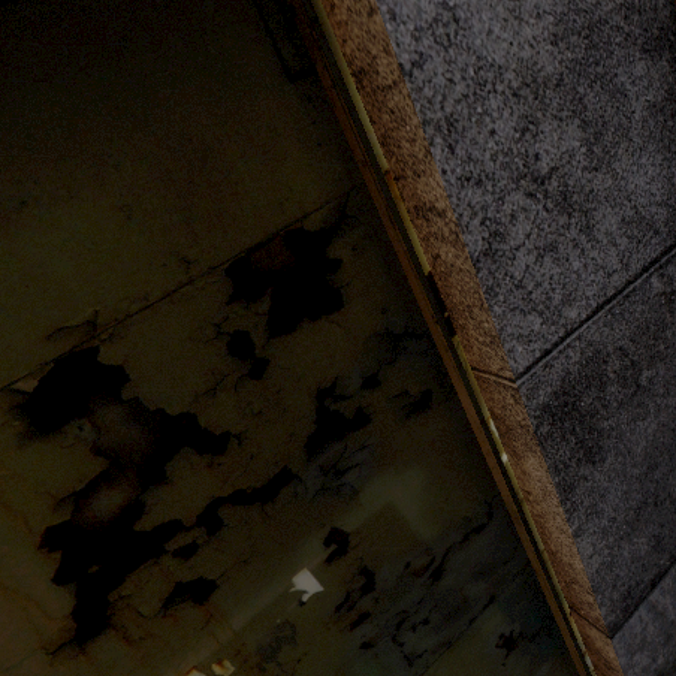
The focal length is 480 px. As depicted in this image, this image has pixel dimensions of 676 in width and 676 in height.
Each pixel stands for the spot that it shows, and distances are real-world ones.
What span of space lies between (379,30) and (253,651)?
167 cm

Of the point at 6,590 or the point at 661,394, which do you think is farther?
the point at 661,394

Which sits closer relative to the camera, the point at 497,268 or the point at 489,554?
the point at 497,268

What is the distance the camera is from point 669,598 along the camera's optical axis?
2029 mm

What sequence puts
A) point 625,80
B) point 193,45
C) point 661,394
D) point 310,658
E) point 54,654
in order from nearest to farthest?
point 193,45 → point 54,654 → point 625,80 → point 310,658 → point 661,394

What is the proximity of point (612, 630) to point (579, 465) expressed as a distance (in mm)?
841

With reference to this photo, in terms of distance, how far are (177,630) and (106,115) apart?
128 centimetres

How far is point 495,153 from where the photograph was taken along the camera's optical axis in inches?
48.1

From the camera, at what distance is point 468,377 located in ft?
5.27

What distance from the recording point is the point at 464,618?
1.79m

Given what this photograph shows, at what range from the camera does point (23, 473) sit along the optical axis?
1.08 m

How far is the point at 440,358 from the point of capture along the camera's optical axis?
1531 mm

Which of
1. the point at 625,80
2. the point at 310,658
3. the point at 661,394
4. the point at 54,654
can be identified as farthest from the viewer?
the point at 661,394

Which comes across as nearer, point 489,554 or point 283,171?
point 283,171

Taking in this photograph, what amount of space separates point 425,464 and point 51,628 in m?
1.09

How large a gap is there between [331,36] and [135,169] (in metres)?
0.60

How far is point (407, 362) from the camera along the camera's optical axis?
1.48 metres

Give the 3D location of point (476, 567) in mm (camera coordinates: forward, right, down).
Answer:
(1771, 526, 867)

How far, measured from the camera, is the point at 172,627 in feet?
4.23

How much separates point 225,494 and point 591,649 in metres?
1.95

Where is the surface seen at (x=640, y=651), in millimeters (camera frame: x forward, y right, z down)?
(1997, 1316, 1359)

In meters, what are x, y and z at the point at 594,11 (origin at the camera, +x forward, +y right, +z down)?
(1.29, 0.70, -0.89)

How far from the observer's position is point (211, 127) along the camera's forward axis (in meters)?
1.13
